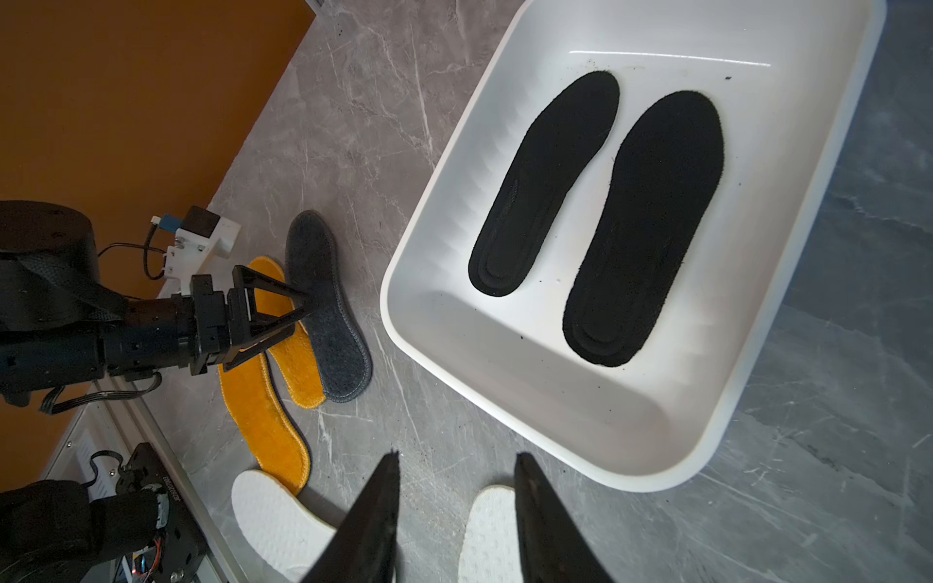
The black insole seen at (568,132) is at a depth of 32 cm.
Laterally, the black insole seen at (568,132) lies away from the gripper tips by 11 cm right.
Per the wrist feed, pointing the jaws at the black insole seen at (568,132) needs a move up.
